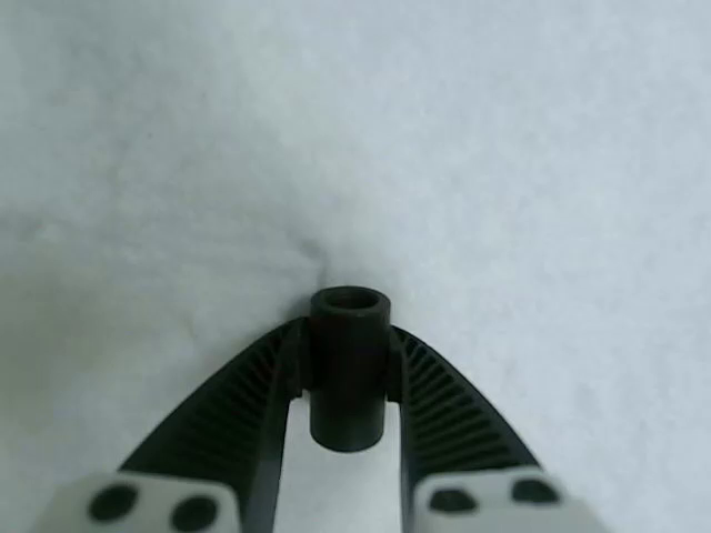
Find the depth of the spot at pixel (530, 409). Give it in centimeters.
17.3 cm
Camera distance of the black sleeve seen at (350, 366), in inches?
5.0 in
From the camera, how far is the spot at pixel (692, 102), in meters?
0.157 m
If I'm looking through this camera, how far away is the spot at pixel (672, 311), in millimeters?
171 mm
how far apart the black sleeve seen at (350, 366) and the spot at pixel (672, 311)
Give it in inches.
4.6 in
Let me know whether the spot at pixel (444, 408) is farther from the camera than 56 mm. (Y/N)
Y
